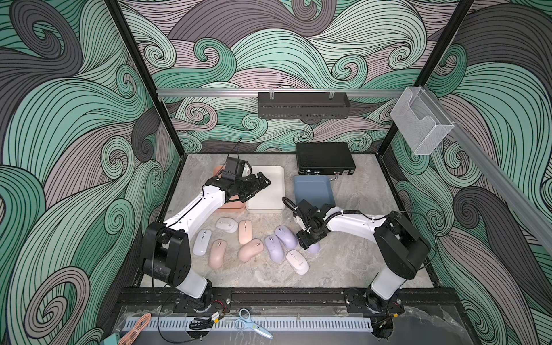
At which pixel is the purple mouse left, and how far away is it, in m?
(276, 253), 0.843 m
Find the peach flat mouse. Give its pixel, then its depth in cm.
(245, 226), 92.0 cm
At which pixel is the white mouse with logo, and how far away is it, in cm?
(296, 260), 82.1 cm
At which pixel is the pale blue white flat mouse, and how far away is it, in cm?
(200, 247), 87.1 cm
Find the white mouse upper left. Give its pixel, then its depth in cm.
(228, 225), 91.4 cm
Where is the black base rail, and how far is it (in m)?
(284, 300), 0.764 m
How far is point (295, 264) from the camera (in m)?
0.82
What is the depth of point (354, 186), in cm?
108.5
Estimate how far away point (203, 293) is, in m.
0.64
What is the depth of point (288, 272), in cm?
82.0
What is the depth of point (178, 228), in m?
0.46
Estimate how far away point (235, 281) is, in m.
0.80
